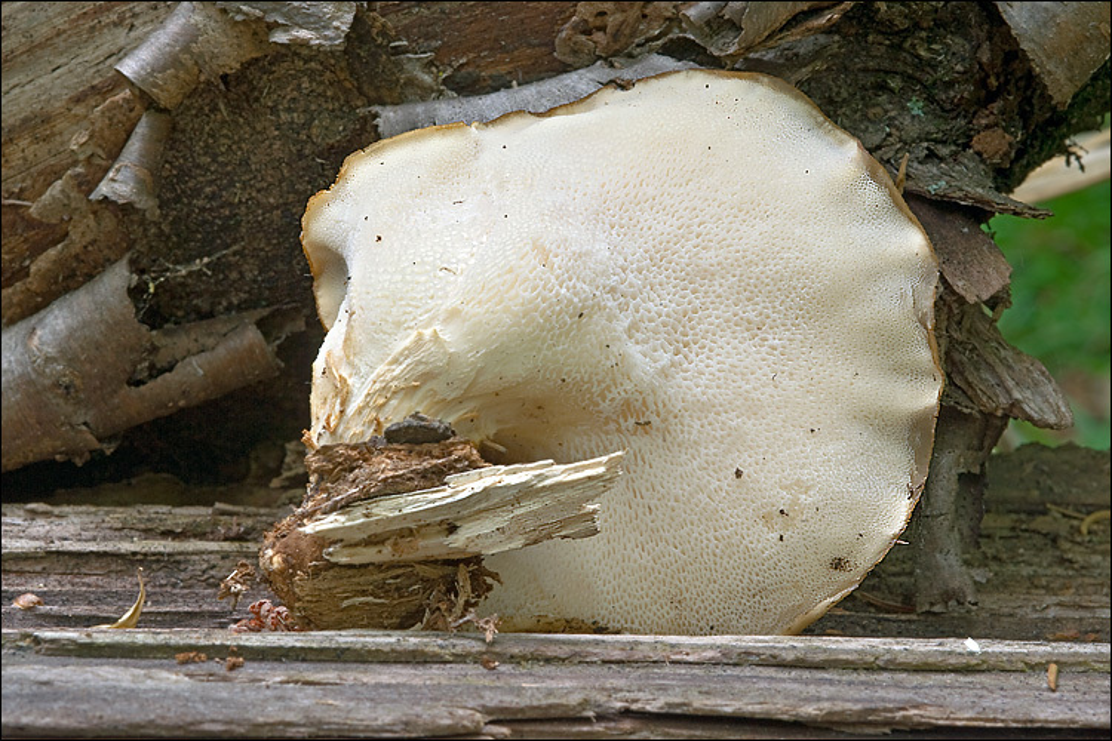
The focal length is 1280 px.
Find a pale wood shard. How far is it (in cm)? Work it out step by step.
Location: (417, 529)
Edge pixels: (263, 571), (616, 476)
Size in pixels = √((616 - 263)² + (571 - 476)²) = 366 px
Physical size ≈ 6.8 cm
Depth = focal length × physical size / size in pixels = 1280 × 6.8 / 366 = 23.8 cm
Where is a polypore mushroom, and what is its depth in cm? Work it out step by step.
Location: (650, 341)
Edge pixels: (329, 190), (925, 474)
Size in pixels = √((925 - 329)² + (474 - 190)²) = 660 px
Physical size ≈ 13.7 cm
Depth = focal length × physical size / size in pixels = 1280 × 13.7 / 660 = 26.6 cm
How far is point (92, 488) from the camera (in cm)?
35.7
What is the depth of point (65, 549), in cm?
30.1
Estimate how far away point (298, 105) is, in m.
0.314
